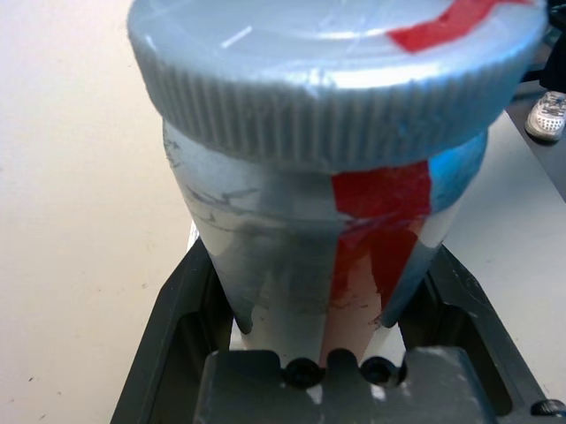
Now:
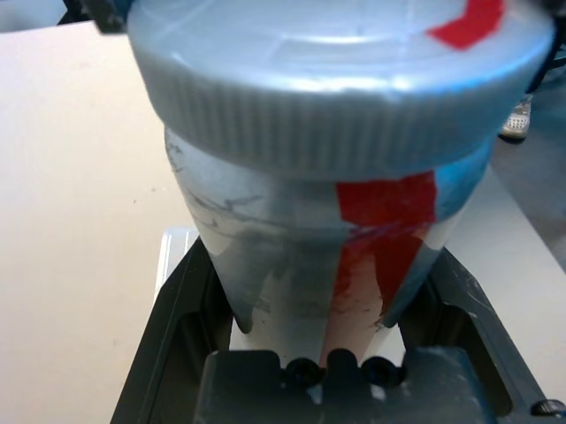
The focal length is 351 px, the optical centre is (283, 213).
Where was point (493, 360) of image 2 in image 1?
on the gripper
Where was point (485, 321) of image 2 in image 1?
on the gripper
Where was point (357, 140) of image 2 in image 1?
on the gripper
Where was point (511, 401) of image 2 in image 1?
on the gripper
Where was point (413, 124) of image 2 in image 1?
on the gripper
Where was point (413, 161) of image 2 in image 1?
on the gripper
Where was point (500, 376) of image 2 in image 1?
on the gripper
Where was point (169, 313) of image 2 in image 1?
on the gripper
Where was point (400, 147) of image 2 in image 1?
on the gripper
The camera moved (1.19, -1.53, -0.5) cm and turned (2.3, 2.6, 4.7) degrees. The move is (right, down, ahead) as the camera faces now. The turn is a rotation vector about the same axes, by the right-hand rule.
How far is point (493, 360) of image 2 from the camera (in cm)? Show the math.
Same point in image 1: it moves with the camera, so can't triangulate
Estimated depth: about 6.8 cm
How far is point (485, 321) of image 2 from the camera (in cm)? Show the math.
Same point in image 1: it moves with the camera, so can't triangulate
Estimated depth: about 7.5 cm
